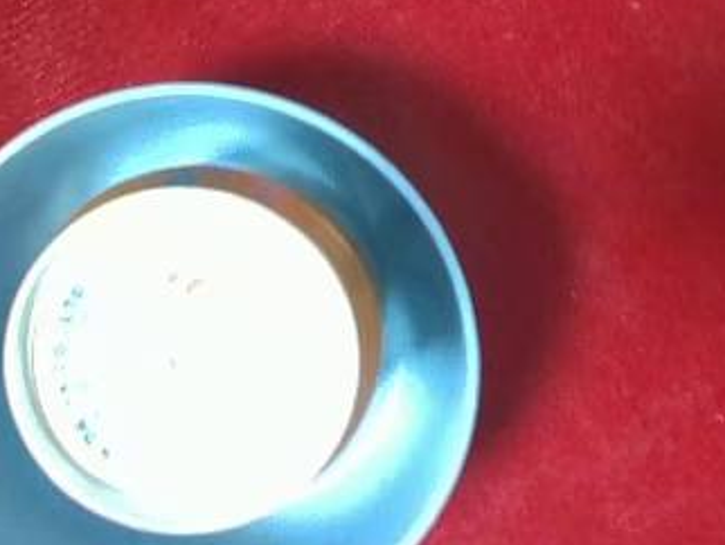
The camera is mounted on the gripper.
- distance from camera to the bowl at (415,383) (cm): 30.4
- less depth (the spot at (591,307) vs the spot at (327,345)): spot at (327,345)
- 3D distance between the bowl at (415,383) and the spot at (591,307) (cm): 5.1
- estimated depth of the spot at (723,28) (cm): 31.7
- the spot at (536,41) depth from viewpoint (cm): 31.9
- the spot at (165,154) / the spot at (437,442) distance (cm): 9.3
- the spot at (327,345) to the spot at (723,28) straight line (cm): 14.2
